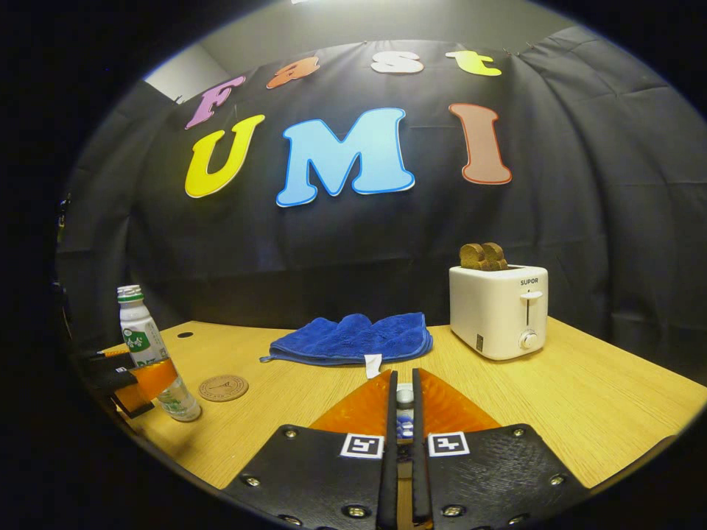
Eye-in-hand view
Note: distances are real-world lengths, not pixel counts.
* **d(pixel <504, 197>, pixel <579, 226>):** 235mm
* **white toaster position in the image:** <499, 312>
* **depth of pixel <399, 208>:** 531mm
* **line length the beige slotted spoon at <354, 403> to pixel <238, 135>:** Not in the image
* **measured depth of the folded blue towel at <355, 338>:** 400mm
